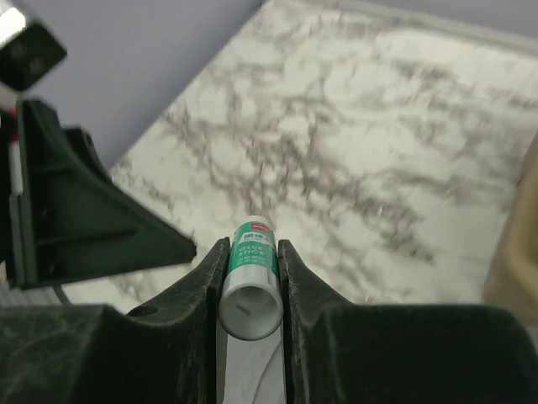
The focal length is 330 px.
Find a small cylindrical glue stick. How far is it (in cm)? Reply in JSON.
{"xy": [250, 309], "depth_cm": 10.0}
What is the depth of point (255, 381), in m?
0.396
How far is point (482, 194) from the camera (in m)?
0.401
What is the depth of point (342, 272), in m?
0.417
